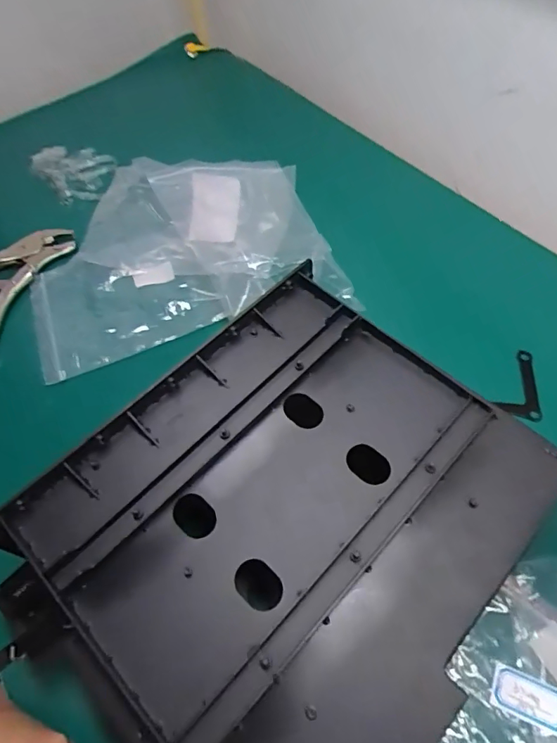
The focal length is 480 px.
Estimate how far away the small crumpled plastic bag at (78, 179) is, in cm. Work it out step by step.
Opposite edges: (30, 166), (117, 166)
True size ~ 13.1 cm
Size in pixels = 117 - 30 = 87 px
Distance from the camera = focal length * true size / size in pixels = 480 * 13.1 / 87 = 72.3 cm
